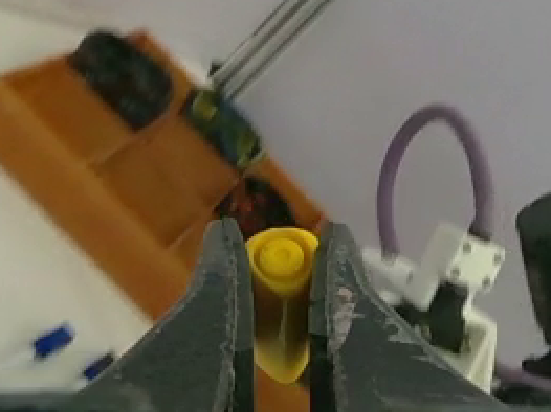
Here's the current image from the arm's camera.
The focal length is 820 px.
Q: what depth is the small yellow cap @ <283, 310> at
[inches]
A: Somewhere near 5.0 inches.
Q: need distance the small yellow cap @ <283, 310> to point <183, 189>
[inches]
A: Just about 20.9 inches.
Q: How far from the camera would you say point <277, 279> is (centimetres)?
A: It's 12.6 centimetres away.
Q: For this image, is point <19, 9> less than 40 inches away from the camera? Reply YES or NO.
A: YES
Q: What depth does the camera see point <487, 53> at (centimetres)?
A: 84.7 centimetres or so.
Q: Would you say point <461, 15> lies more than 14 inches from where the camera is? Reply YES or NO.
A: YES
